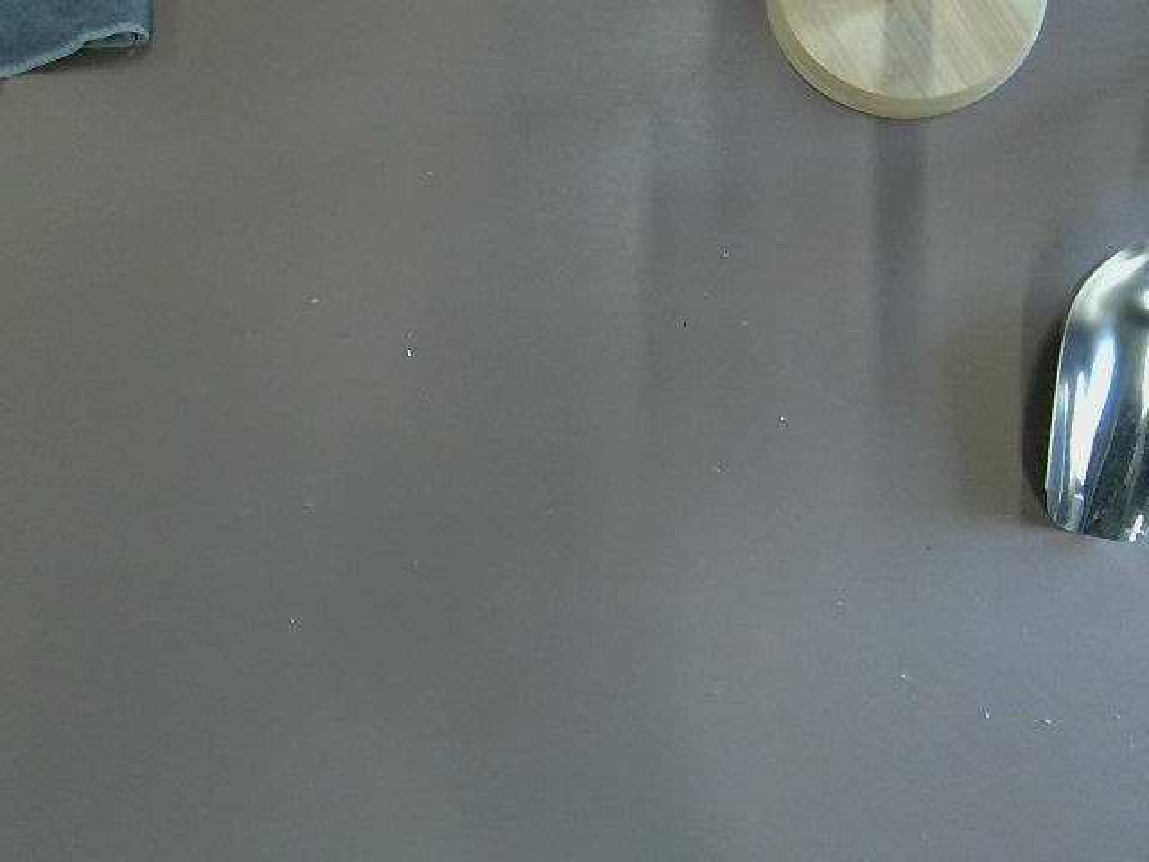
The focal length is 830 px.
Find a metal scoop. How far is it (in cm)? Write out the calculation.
Location: (1099, 435)
Edge pixels: (1096, 270), (1096, 536)
Span in pixels = 536 - 270 = 266 px
Actual span ≈ 12.8 cm
Depth = focal length × actual span / span in pixels = 830 × 12.8 / 266 = 39.9 cm
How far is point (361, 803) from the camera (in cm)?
42.0
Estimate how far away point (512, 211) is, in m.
0.457
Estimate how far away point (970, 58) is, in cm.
44.2
